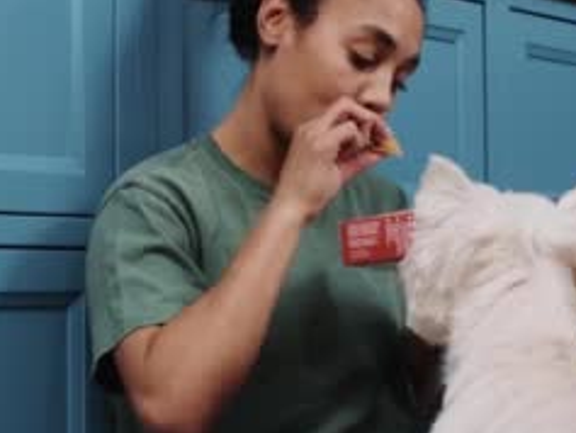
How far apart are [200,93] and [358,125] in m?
0.39

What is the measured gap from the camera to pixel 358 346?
1.41 m

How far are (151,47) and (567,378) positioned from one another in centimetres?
82

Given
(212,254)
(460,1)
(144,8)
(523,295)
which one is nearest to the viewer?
(523,295)

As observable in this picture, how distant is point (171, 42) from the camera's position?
167 cm

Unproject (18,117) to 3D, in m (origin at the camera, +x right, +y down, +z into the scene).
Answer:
(-0.31, -0.11, 1.52)

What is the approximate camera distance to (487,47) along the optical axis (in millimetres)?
2161

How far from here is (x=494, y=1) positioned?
2.18m

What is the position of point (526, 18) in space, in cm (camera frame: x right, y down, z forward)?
(39, -33, 225)

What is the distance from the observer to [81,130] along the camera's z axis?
158cm

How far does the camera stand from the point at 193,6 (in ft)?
5.61

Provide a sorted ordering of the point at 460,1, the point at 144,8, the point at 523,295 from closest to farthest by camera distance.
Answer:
the point at 523,295, the point at 144,8, the point at 460,1

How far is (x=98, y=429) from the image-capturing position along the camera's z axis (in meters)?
1.57

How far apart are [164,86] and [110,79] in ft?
0.28

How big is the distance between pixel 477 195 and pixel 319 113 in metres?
0.34

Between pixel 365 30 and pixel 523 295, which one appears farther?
pixel 365 30

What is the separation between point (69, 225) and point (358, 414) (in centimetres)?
42

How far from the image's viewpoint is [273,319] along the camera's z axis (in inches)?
54.3

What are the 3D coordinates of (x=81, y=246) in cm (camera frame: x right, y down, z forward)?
(-24, 4, 157)

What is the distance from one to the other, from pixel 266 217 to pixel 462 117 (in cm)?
90

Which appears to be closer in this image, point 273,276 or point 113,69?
point 273,276

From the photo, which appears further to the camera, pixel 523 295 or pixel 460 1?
pixel 460 1
